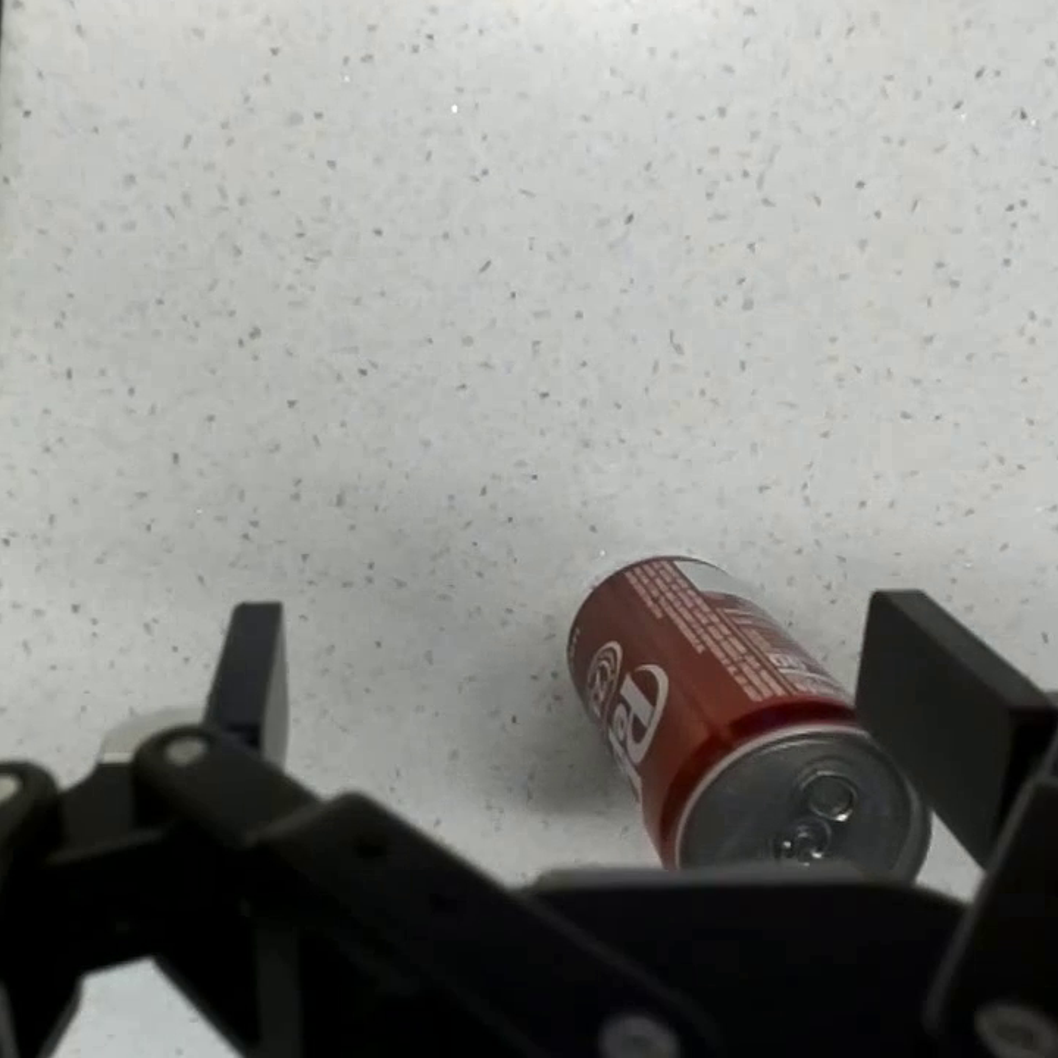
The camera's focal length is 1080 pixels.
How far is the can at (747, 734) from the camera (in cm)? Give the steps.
Actual size ~ 5.0 cm
Edges: (642, 809), (830, 677)
Size in pixels = sqrt((830 - 642)**2 + (809 - 677)**2) = 230 px
Distance from the camera = focal length * actual size / size in pixels = 1080 * 5.0 / 230 = 23.5 cm
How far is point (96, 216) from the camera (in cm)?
28.3
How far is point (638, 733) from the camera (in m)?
0.247
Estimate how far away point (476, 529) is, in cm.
31.3
